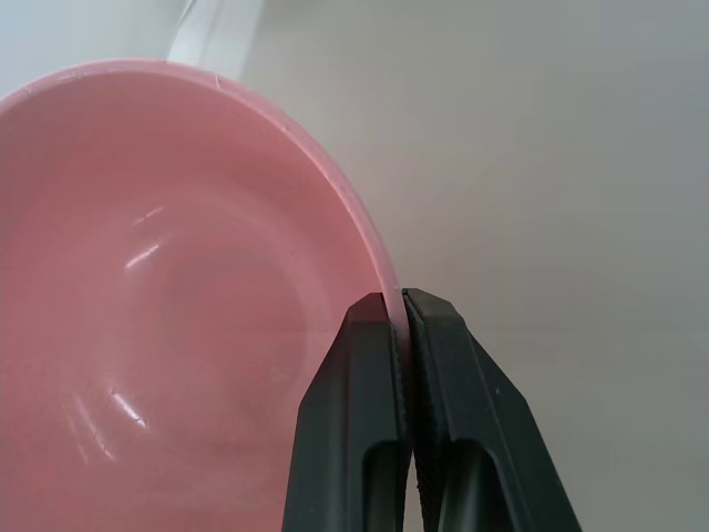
Looking at this photo, what's the depth of the spot at <403, 380>?
=> 7.6 centimetres
Looking at this photo, what's the depth of the spot at <106, 350>?
=> 14.8 centimetres
Looking at this photo, what's the depth of the spot at <20, 422>?
=> 13.9 centimetres
